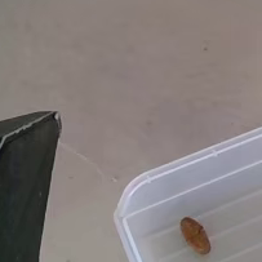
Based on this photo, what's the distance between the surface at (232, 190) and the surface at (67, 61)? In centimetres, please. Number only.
14.5
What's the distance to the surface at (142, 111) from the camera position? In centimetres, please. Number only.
32.3
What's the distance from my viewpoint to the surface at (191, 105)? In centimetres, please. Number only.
32.1
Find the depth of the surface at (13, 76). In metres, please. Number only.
0.349
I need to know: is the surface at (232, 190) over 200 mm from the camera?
Yes
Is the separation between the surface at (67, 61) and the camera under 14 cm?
No
